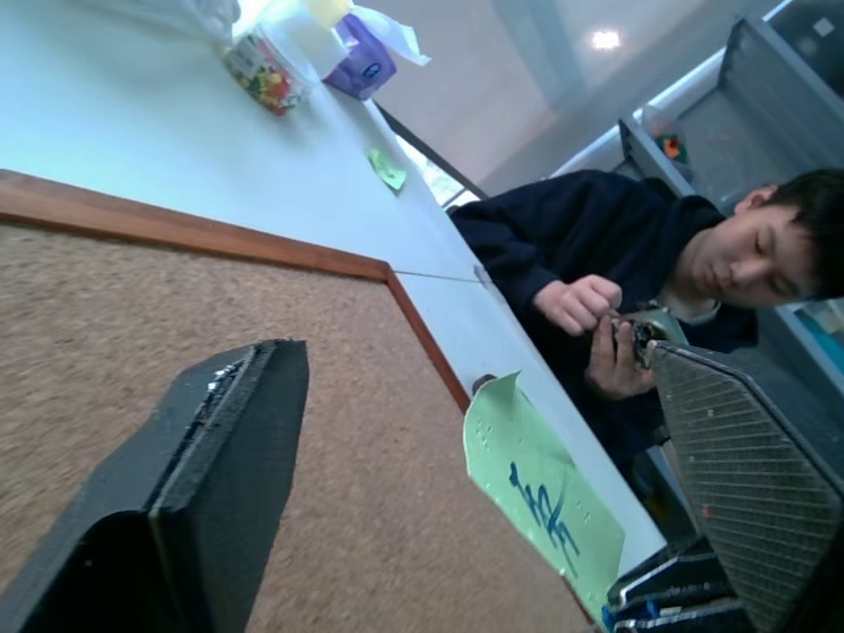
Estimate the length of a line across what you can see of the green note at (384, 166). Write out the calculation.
Physical span ~ 5.3 cm
Edge pixels: (368, 150), (403, 185)
Span in pixels = sqrt((403 - 368)**2 + (185 - 150)**2) = 49 px
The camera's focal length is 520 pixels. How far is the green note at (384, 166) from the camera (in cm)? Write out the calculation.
Distance from the camera = focal length * physical span / span in pixels = 520 * 5.3 / 49 = 56.2 cm
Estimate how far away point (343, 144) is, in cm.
48.8
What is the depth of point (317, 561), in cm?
16.6
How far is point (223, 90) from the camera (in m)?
0.33
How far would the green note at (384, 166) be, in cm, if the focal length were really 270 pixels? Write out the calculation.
Distance from the camera = focal length * physical span / span in pixels = 270 * 5.3 / 49 = 29.2 cm
